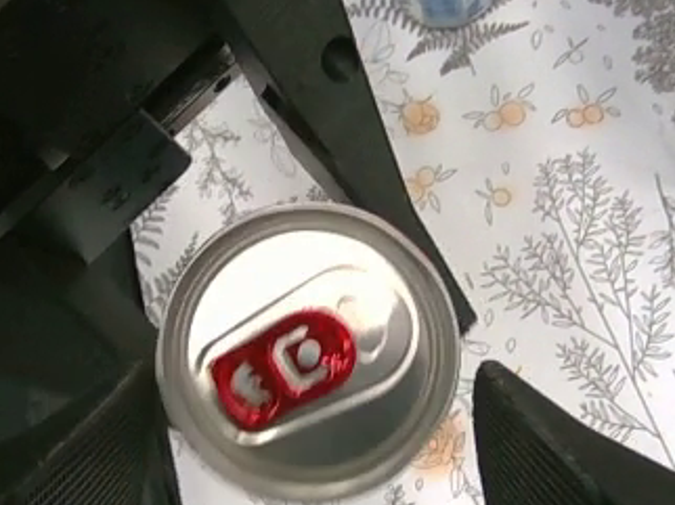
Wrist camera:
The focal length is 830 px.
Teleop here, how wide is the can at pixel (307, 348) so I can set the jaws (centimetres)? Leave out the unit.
5.0

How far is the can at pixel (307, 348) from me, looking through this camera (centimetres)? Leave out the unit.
14.0

